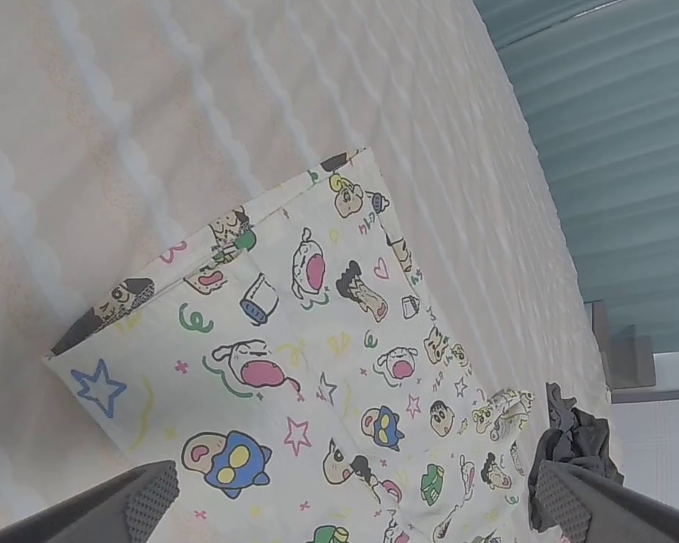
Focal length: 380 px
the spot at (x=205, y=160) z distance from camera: 9.9 inches
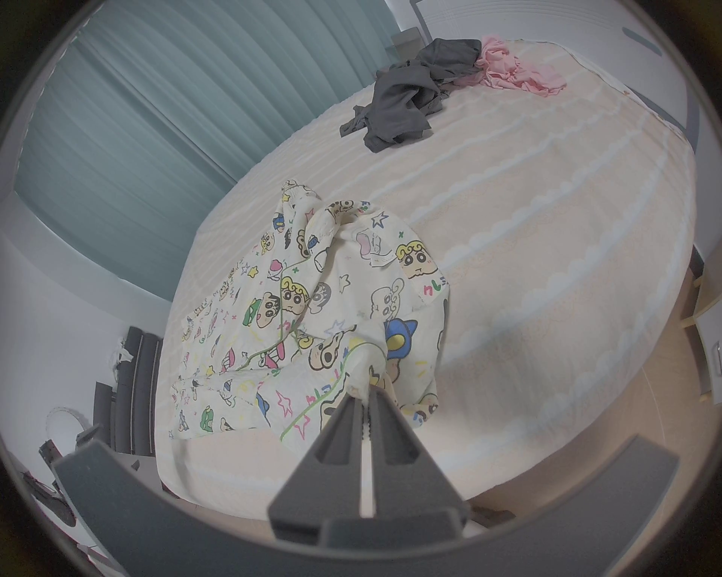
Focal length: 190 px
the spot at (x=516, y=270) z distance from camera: 5.5 inches
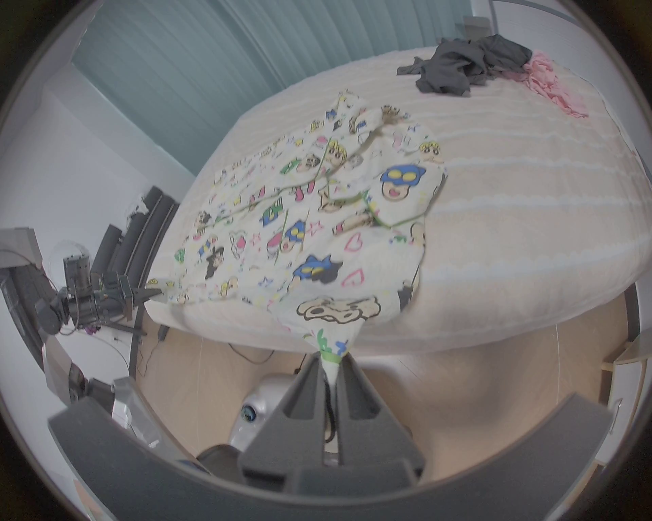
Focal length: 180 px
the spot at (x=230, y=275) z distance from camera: 10.7 inches
